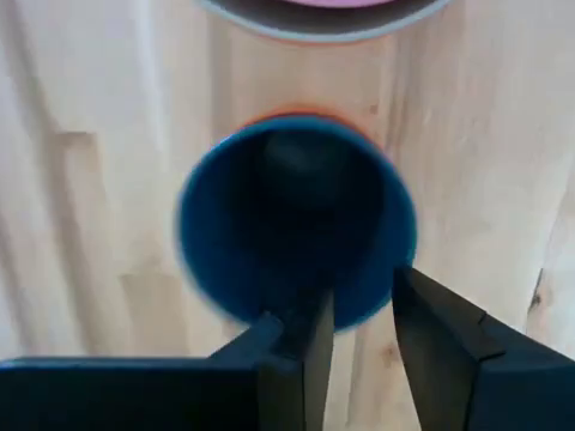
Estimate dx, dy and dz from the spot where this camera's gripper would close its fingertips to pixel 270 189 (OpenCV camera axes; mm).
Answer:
(-29, -35, 115)

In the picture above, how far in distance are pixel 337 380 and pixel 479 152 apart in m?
0.215

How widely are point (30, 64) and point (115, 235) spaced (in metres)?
0.121

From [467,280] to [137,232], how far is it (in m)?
0.247

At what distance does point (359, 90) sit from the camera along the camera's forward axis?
0.814 ft

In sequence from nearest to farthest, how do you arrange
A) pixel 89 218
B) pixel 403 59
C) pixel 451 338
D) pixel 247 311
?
pixel 451 338 < pixel 247 311 < pixel 403 59 < pixel 89 218

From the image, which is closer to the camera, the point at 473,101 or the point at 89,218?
the point at 473,101

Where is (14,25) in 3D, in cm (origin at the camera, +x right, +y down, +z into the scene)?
(-16.5, -11.6, 25.0)

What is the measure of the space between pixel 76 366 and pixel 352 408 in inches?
13.52

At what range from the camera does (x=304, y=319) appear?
0.239 ft

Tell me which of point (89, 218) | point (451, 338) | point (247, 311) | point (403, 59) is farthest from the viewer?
point (89, 218)

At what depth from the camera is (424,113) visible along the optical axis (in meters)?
0.250

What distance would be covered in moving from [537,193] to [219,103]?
223mm

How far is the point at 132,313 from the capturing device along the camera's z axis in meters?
0.311

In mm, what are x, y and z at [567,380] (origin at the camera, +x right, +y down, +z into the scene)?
(30, 17, 38)

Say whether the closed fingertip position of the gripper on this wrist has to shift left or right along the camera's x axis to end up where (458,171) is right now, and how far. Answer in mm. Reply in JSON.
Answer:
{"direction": "right", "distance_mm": 99}

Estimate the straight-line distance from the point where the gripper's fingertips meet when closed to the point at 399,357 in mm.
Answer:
235

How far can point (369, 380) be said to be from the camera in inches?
12.65

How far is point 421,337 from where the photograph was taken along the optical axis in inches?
3.12

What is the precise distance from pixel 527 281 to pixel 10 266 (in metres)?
0.394

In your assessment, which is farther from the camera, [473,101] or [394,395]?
[394,395]

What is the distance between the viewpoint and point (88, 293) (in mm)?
309

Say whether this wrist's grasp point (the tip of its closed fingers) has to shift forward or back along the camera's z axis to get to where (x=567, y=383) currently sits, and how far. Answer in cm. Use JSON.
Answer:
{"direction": "back", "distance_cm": 7.0}

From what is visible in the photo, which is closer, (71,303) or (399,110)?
(399,110)

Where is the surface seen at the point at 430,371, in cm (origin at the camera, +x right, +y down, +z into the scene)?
(2.8, 3.1, 7.4)

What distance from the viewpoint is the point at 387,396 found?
324mm

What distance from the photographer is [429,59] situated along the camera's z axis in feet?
0.785
